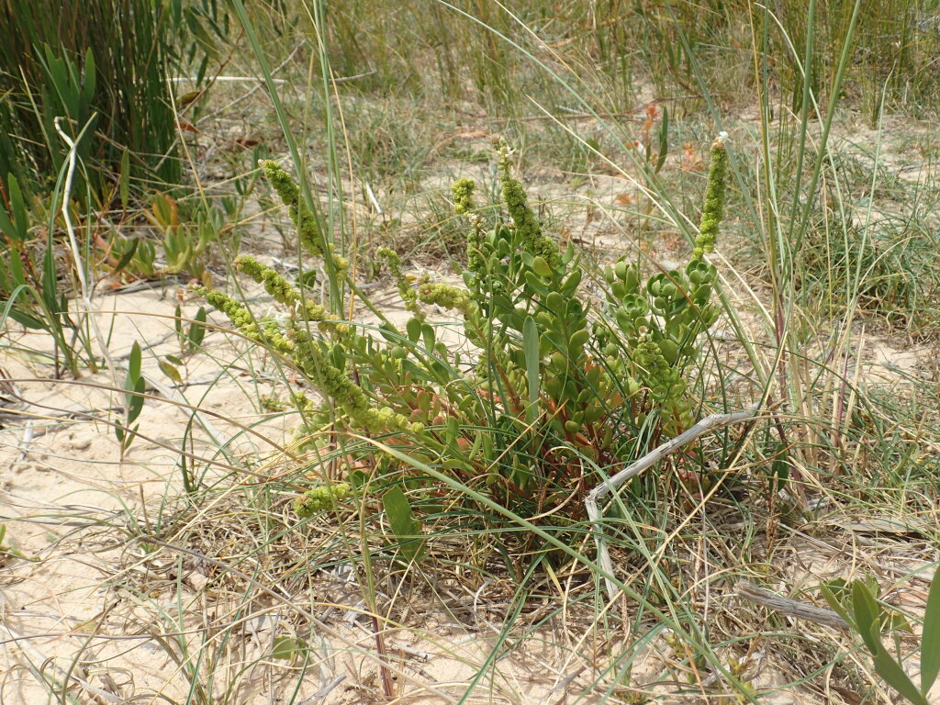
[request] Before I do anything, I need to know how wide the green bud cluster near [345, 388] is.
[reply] 1.6 centimetres.
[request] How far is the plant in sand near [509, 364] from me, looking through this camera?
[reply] 77.5 centimetres.
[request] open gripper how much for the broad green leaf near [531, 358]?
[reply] 0.8 centimetres.
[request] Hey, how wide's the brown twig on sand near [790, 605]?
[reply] 0.8 centimetres.
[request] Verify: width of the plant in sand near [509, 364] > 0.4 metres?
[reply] No.
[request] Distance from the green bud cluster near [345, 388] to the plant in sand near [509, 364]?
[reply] 14.4 centimetres.
